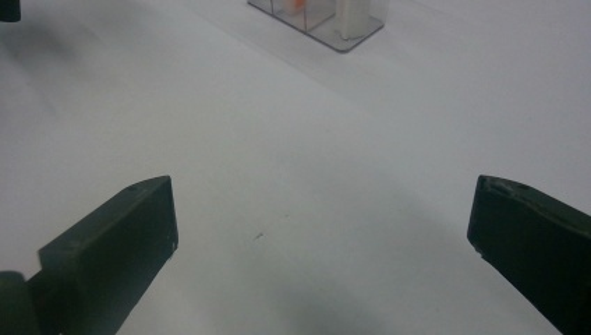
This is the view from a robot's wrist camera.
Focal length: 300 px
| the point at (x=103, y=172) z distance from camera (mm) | 191 |
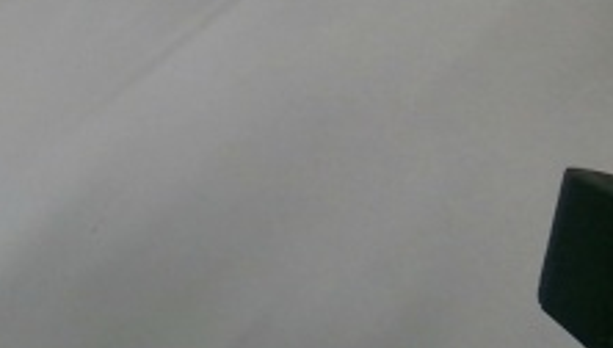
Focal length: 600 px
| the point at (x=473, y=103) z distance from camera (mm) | 186 |
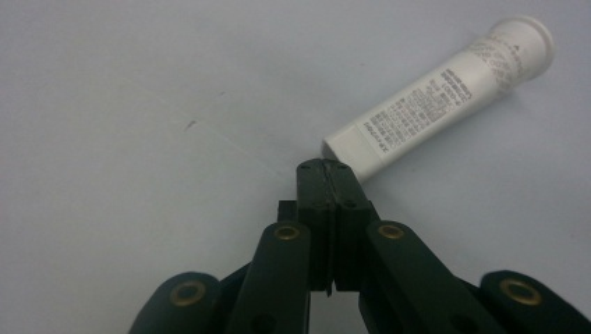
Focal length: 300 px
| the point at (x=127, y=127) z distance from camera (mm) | 125 |
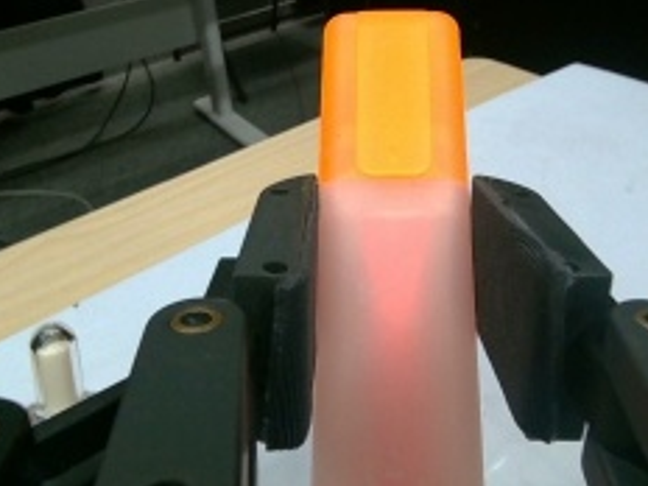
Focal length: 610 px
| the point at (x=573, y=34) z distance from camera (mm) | 984 |
